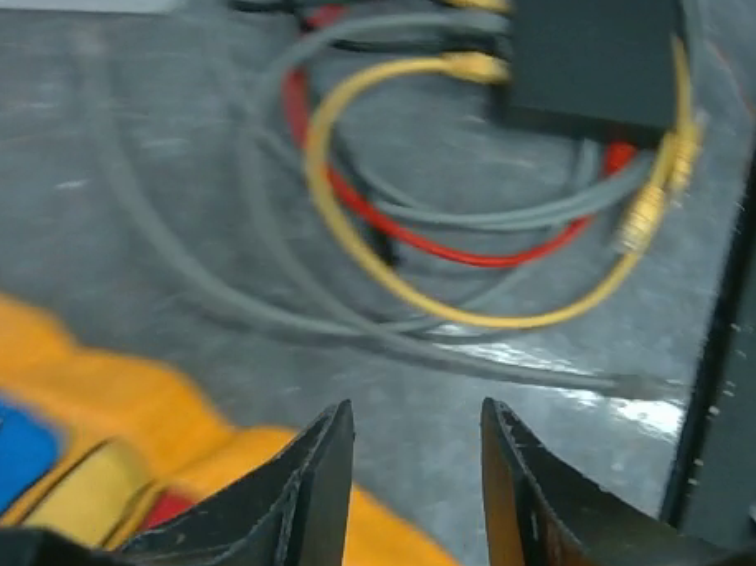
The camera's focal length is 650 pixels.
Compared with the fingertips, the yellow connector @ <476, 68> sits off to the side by 3.3 centimeters to the right.
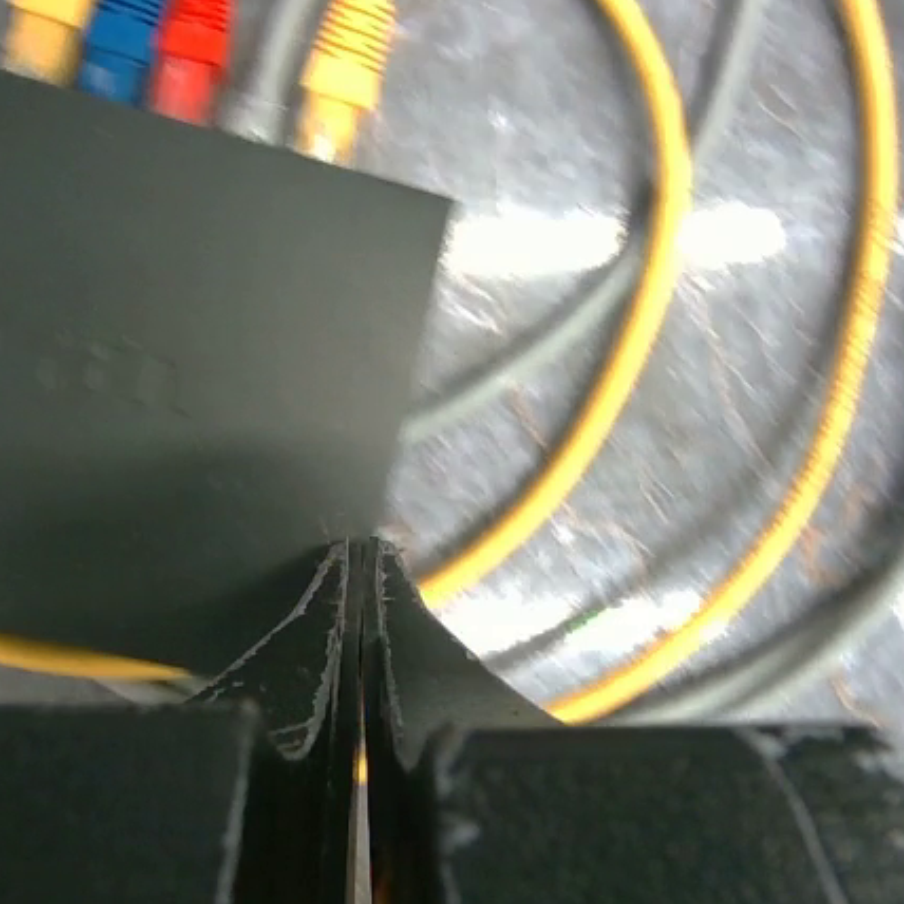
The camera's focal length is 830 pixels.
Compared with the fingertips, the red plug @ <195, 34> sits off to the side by 3.4 centimeters to the left.
